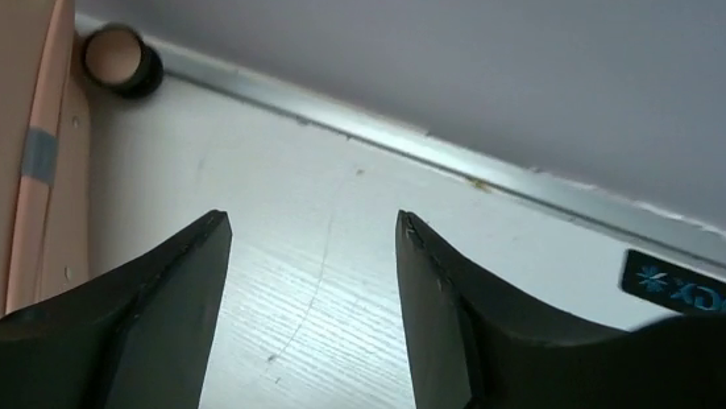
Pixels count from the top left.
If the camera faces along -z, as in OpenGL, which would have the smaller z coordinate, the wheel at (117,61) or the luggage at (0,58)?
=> the wheel
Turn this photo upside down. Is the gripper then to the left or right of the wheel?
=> left
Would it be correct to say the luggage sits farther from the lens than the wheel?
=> no
